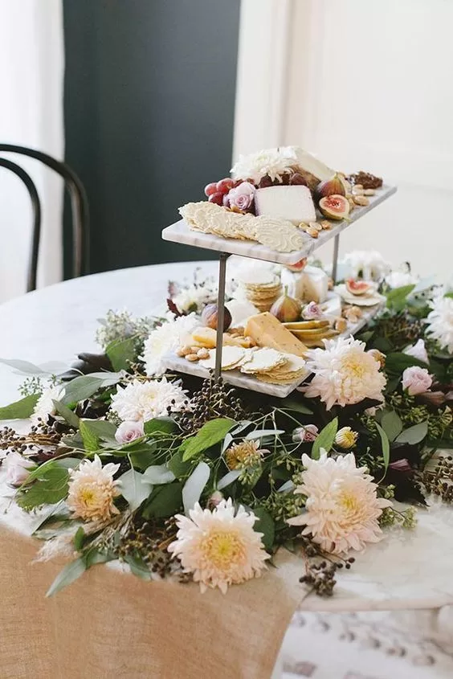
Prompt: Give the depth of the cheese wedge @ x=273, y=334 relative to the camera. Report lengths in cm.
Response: 187.2 cm

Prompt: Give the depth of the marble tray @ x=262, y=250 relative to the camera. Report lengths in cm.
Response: 170.1 cm

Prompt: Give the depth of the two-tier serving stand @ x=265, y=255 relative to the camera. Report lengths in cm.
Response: 169.5 cm

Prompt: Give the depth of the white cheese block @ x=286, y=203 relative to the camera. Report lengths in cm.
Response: 184.0 cm

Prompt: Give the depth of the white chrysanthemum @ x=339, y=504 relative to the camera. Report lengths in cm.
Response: 161.7 cm

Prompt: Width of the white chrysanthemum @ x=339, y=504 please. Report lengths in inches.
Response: 5.0 in

